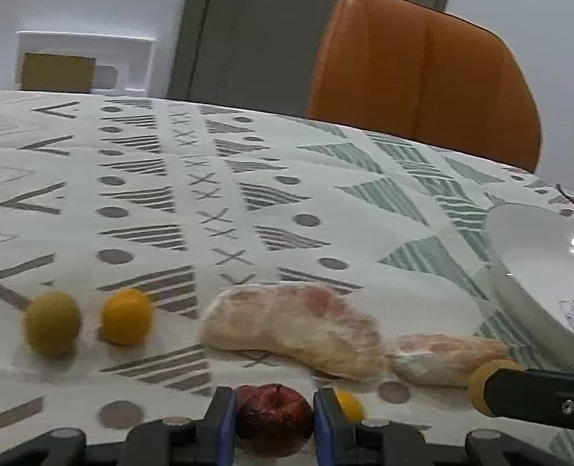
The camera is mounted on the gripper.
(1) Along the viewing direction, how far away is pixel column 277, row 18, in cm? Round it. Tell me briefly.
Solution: 158 centimeters or so.
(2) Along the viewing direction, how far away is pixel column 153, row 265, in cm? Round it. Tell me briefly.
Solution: 25 centimeters or so.
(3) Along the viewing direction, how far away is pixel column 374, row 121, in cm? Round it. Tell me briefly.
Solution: 76 centimeters or so.
